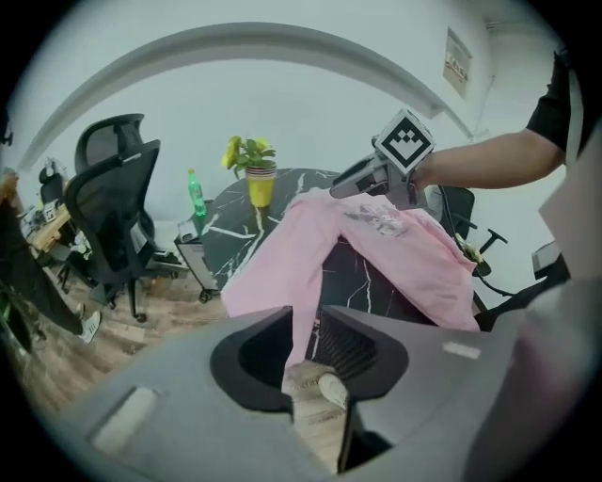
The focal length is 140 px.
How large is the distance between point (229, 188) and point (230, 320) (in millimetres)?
439

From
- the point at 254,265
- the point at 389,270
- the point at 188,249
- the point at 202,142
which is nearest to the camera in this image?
the point at 254,265

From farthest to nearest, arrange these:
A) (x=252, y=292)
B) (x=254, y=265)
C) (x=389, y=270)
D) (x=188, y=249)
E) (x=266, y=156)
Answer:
(x=188, y=249) → (x=266, y=156) → (x=389, y=270) → (x=254, y=265) → (x=252, y=292)

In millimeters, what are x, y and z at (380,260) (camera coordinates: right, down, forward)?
(142, 43, 244)

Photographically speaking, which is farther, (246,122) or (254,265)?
(246,122)

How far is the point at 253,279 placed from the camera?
0.186 meters

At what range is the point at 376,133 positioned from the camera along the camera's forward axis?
0.845 meters

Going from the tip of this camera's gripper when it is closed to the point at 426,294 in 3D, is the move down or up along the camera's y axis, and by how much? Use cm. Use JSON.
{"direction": "down", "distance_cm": 4.6}

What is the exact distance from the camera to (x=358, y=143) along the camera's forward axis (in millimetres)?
886

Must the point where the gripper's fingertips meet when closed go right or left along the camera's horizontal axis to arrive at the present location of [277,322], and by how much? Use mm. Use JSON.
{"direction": "left", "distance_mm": 26}

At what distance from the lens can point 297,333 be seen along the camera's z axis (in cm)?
14.6

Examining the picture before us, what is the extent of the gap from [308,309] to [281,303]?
36 millimetres

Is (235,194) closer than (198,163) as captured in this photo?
Yes

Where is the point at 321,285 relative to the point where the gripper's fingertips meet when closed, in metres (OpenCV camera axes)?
(0.017, 0.017, 0.090)

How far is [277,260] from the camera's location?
21.1 cm

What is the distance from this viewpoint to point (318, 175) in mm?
636

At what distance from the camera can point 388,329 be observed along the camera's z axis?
0.219ft

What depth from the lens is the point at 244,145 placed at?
0.244 m

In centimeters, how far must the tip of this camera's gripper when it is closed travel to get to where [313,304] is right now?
7.5

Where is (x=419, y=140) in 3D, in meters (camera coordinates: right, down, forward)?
(0.158, -0.132, 0.139)

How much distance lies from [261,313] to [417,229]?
467 millimetres

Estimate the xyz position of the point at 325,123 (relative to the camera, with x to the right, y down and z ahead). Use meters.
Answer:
(0.141, -0.729, 0.765)

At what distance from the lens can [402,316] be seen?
0.172 m

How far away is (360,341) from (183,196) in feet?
4.086

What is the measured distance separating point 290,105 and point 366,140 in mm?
586

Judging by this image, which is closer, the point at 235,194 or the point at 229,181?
the point at 235,194

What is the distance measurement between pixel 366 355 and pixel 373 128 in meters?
1.236
